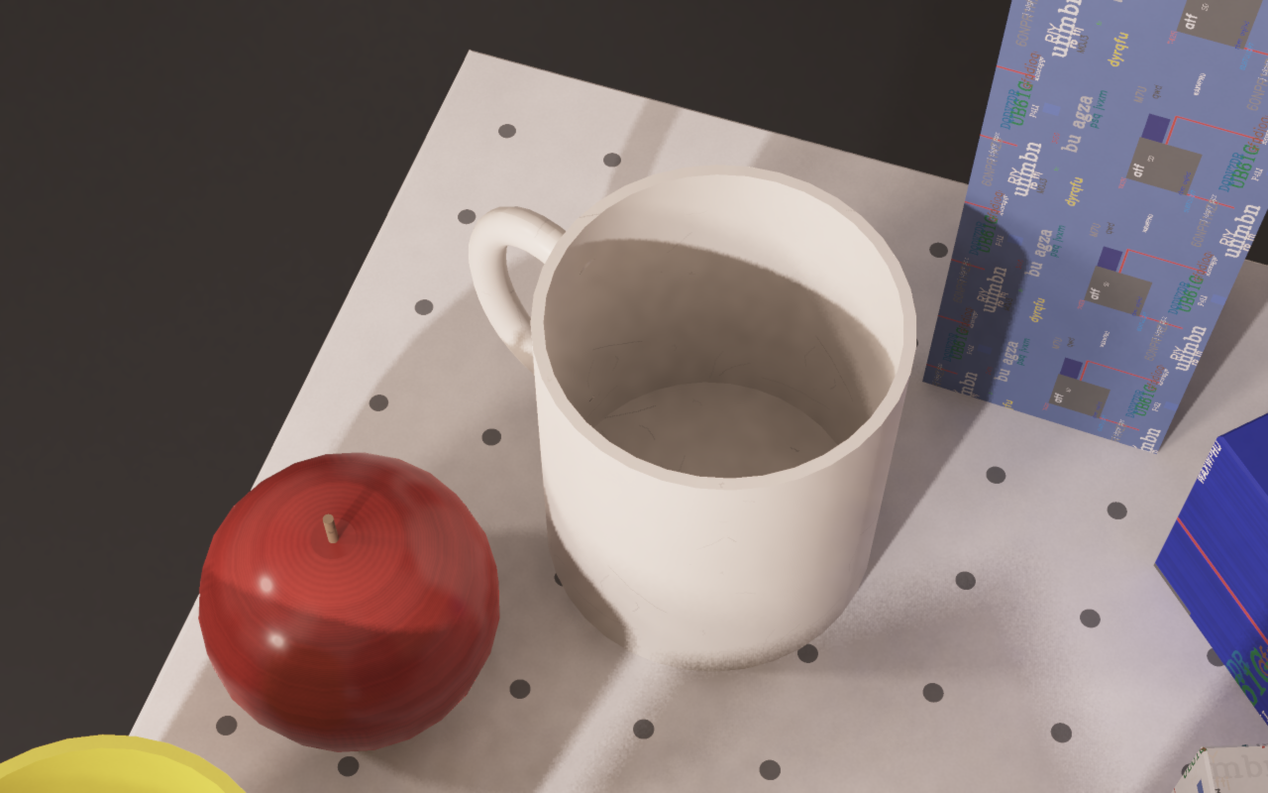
Which of the two, the spot at pixel 1242,269 or the spot at pixel 268,699, is further from the camera?
Answer: the spot at pixel 1242,269
Which of the two, the spot at pixel 878,224 or the spot at pixel 150,788, is further from the camera?
Answer: the spot at pixel 878,224
Which of the two, the mug at 712,383 or the spot at pixel 567,299, is further from the camera?
Answer: the mug at 712,383
